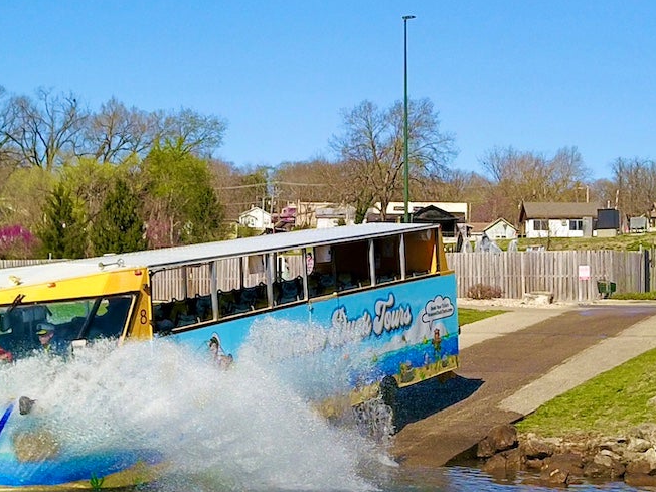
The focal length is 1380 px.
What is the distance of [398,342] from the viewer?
85.9 feet

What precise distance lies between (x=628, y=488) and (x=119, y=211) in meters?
36.1

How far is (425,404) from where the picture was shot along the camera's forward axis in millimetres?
28362

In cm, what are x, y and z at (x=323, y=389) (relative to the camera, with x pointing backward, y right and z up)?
(-2390, -8, -250)

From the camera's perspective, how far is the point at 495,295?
178 ft

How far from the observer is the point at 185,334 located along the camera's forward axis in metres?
21.3

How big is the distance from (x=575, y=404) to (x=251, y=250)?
7.93 metres

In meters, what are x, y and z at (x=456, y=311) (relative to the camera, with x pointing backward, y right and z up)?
(-29.14, 2.71, -1.39)

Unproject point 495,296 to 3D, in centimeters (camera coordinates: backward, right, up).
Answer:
(-5413, 658, -199)

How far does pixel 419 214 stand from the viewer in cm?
7009

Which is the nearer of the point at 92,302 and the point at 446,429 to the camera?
the point at 92,302

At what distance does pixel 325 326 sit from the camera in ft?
78.6

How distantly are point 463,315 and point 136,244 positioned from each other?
641 inches

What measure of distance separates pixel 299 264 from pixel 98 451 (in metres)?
5.22

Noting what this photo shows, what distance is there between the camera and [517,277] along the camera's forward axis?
57.0 meters

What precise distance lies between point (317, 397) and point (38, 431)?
5.46 metres

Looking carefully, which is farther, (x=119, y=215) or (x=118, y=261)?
(x=119, y=215)

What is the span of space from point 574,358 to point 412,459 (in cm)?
964

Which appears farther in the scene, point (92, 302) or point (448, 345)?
point (448, 345)

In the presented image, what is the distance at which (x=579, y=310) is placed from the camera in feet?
149

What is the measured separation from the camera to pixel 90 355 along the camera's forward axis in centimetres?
2017

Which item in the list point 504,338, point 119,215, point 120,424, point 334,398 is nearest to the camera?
point 120,424

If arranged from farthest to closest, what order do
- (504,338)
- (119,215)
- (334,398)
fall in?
(119,215) → (504,338) → (334,398)
